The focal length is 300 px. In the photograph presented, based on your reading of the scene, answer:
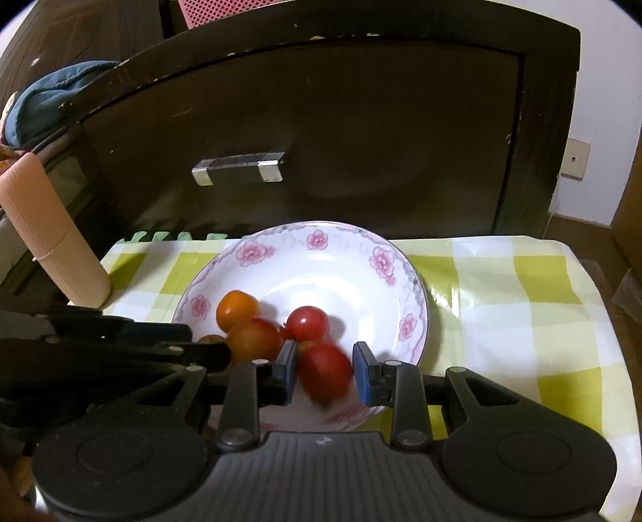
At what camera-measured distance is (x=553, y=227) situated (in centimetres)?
58.9

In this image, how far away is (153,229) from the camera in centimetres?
35.3

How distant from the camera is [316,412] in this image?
167 millimetres

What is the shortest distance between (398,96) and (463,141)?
0.195 ft

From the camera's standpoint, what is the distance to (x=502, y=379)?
0.169m

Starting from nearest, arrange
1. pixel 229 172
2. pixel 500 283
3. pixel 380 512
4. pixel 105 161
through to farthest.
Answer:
pixel 380 512 < pixel 500 283 < pixel 229 172 < pixel 105 161

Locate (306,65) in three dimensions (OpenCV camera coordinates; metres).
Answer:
(-0.013, -0.157, 0.178)

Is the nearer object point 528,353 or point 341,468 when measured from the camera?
point 341,468

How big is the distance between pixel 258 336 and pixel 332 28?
0.704 feet

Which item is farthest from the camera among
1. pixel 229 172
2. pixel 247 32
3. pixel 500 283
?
pixel 229 172

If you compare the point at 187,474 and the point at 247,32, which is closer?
the point at 187,474

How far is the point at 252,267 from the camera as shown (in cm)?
26.0

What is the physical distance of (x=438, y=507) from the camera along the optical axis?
0.119 ft

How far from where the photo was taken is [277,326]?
0.197 meters

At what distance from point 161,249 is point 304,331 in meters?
0.238

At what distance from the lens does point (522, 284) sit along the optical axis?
0.685 ft

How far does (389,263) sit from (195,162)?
211 millimetres

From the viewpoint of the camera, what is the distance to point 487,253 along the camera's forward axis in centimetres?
23.6

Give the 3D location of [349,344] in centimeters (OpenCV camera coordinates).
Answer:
(1.8, 4.6, 20.7)

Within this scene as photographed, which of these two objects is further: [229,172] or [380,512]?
[229,172]

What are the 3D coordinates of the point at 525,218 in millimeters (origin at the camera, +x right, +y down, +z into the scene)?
(178, -54, 217)

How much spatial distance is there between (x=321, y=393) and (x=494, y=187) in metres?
0.205

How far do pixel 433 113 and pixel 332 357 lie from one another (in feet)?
0.596
